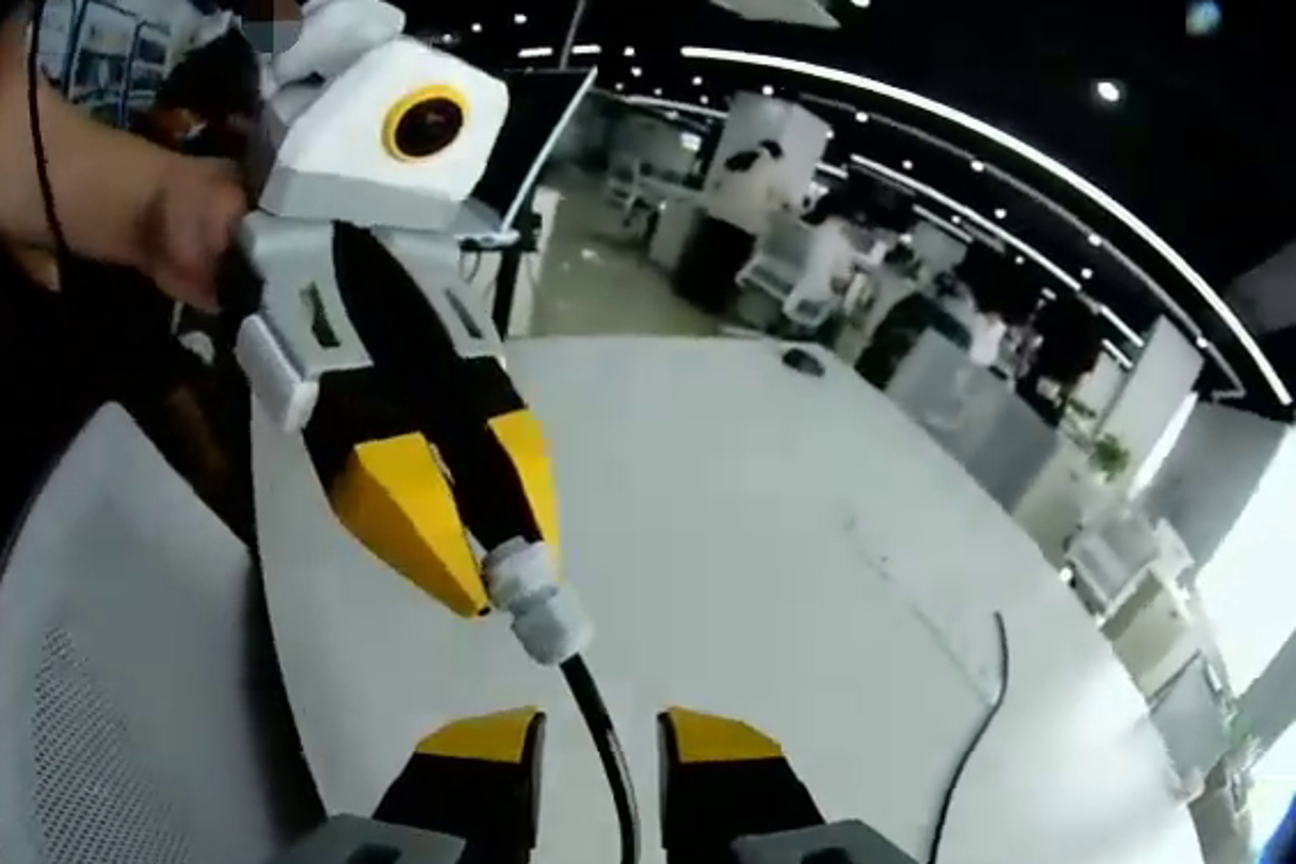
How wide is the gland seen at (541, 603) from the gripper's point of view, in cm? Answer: 1.7 centimetres
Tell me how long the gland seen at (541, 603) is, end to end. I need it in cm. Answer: Looks like 3.4 centimetres.
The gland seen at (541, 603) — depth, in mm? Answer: I'd say 121 millimetres.
